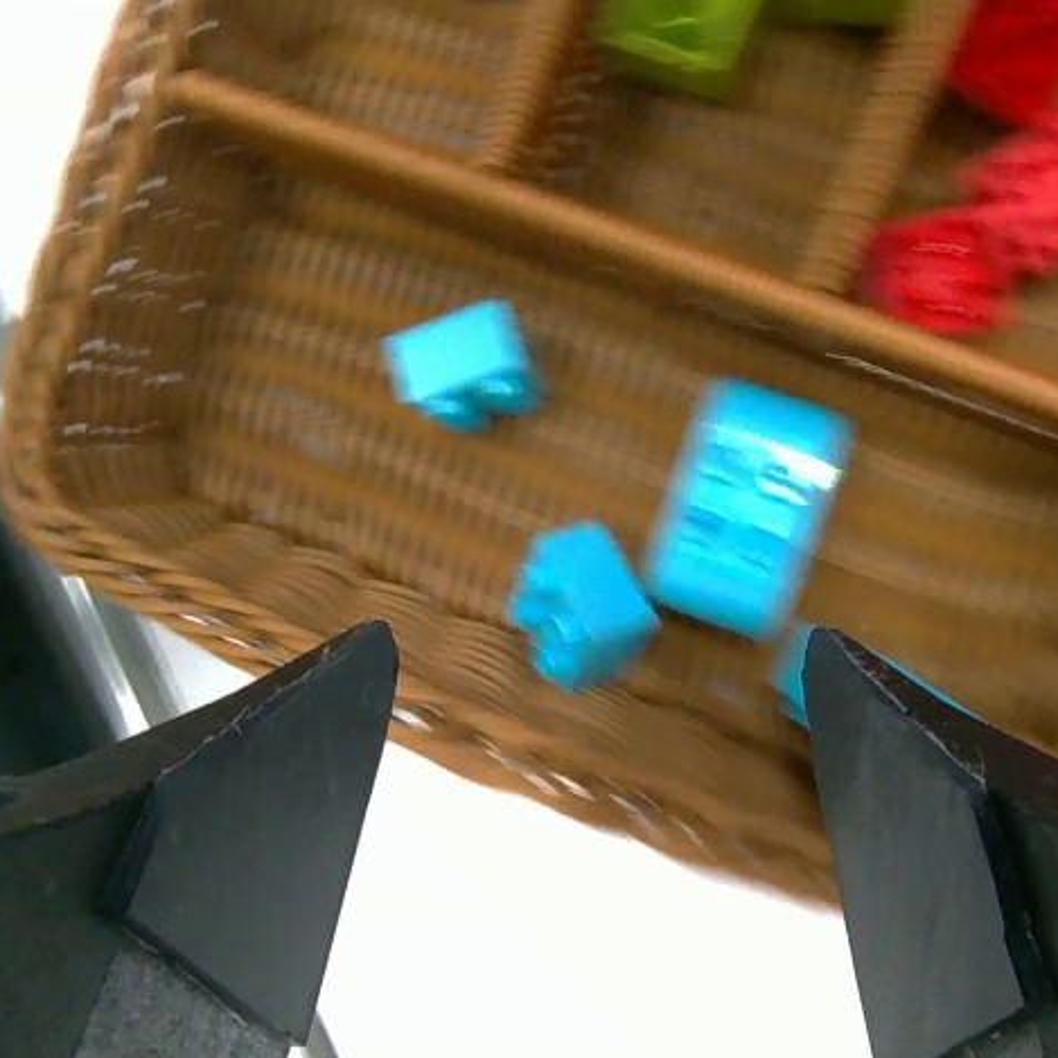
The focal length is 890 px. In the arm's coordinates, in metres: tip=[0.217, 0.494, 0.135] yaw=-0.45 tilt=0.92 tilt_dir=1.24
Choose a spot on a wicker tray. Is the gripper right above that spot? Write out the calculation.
Wicker tray: pixel (231, 513)
Spot straight below the gripper: (654, 620)
Offset right in the picture ~ -0.132 m
Offset up in the picture ~ 0.029 m
Picture right, in the arm's axes = (cos(yaw), sin(yaw)) = (cos(-0.45), sin(-0.45)) = (0.900, -0.435)
Picture up, in the arm's axes = (-sin(yaw), cos(yaw)) = (0.435, 0.900)
Move = offset right * picture right + offset up * picture up = -0.132 * (0.900, -0.435) + 0.029 * (0.435, 0.900) = (-0.106, 0.084) m
New position = tip + move = (0.217, 0.494) + (-0.106, 0.084) = (0.111, 0.578) m
Distance to move = sqrt((-0.106)**2 + 0.084**2) = 0.135 m
Lined up (within 0.02 m)? 0.135 >= 0.02, so no
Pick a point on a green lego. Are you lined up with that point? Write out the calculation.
Green lego: pixel (677, 43)
Spot straight below the gripper: (654, 620)
Offset right in the picture ~ 0.006 m
Offset up in the picture ~ 0.151 m
Picture right, in the arm's axes = (cos(yaw), sin(yaw)) = (cos(-0.45), sin(-0.45)) = (0.900, -0.435)
Picture up, in the arm's axes = (-sin(yaw), cos(yaw)) = (0.435, 0.900)
Move = offset right * picture right + offset up * picture up = 0.006 * (0.900, -0.435) + 0.151 * (0.435, 0.900) = (0.071, 0.133) m
New position = tip + move = (0.217, 0.494) + (0.071, 0.133) = (0.288, 0.627) m
Distance to move = sqrt(0.071**2 + 0.133**2) = 0.151 m
Lined up (within 0.02 m)? 0.151 >= 0.02, so no
